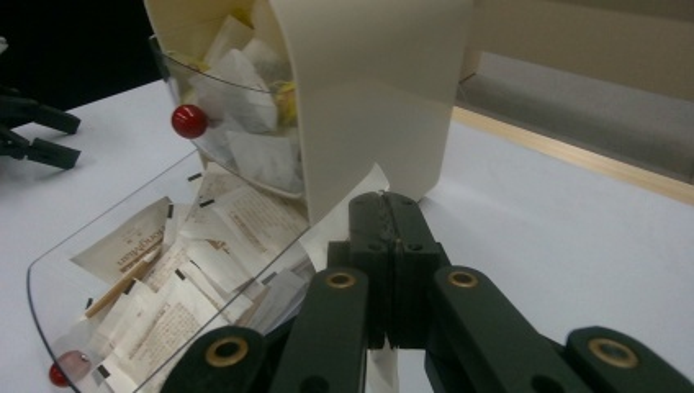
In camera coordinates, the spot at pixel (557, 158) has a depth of 37.7 centimeters.
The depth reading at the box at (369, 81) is 17.6 centimeters.
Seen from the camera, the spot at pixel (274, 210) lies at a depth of 22.5 centimeters.
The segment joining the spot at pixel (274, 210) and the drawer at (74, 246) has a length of 12.5 centimeters.
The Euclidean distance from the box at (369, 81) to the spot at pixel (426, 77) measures 5.8 centimeters.
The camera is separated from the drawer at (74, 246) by 21.8 centimeters.
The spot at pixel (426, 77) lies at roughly 21.8 centimeters from the camera.
